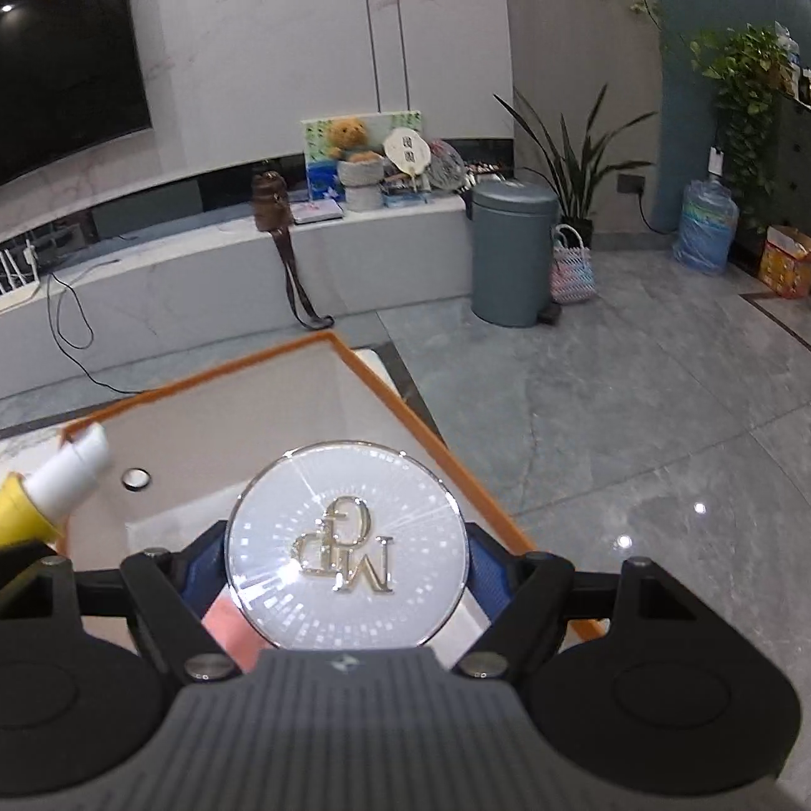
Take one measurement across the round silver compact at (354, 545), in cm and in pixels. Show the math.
Physical size ≈ 6.3 cm
Opposite edges: (225, 545), (467, 545)
Size in pixels = 467 - 225 = 242 px
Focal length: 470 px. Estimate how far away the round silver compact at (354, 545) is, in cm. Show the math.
Distance from the camera = focal length * physical size / size in pixels = 470 * 6.3 / 242 = 12.2 cm
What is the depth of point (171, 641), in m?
0.065
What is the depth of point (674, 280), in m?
1.487
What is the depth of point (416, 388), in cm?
111.7
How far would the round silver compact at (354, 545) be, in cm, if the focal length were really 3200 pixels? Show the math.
Distance from the camera = focal length * physical size / size in pixels = 3200 * 6.3 / 242 = 83.3 cm
